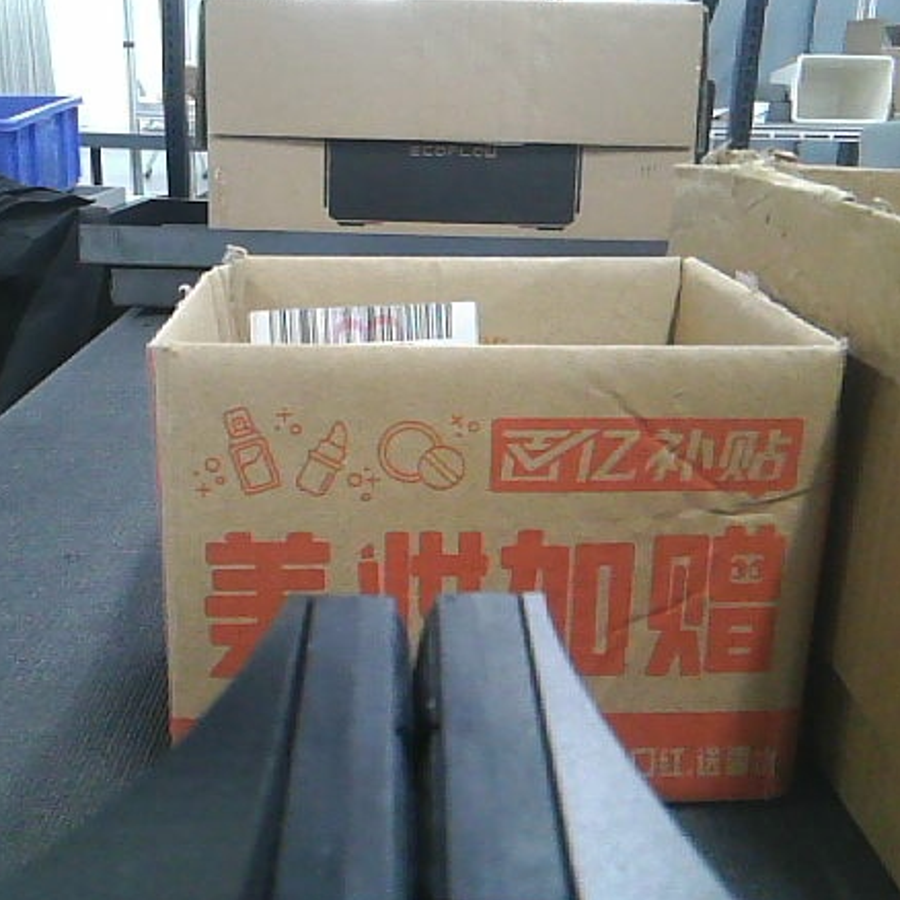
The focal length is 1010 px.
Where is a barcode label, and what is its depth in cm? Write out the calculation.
Pixel: (448, 323)
Endpoints: (251, 323), (475, 323)
Apparent size = 475 - 251 = 224 px
Real size: about 9.2 cm
Distance from the camera = focal length * real size / apparent size = 1010 * 9.2 / 224 = 41.5 cm
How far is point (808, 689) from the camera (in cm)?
33.3
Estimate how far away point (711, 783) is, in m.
0.327
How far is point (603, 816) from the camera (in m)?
0.070
